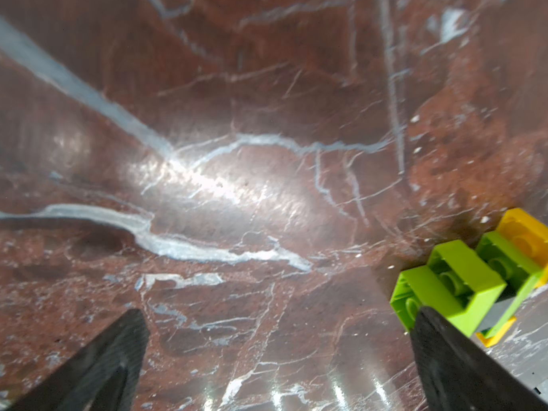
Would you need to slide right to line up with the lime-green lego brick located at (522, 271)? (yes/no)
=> Yes.
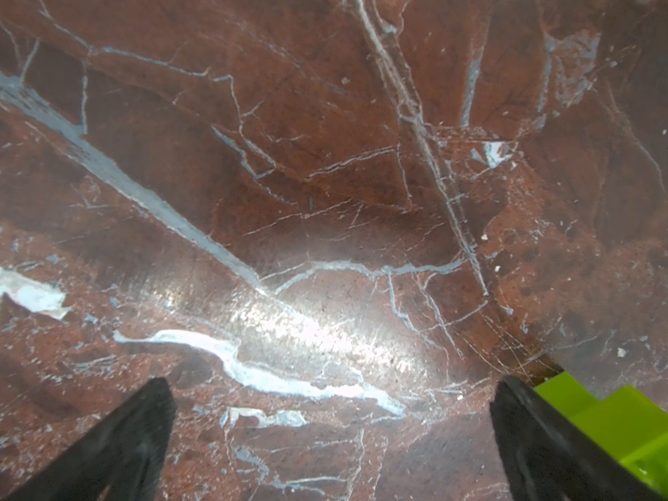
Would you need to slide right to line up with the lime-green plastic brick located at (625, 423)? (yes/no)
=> Yes.
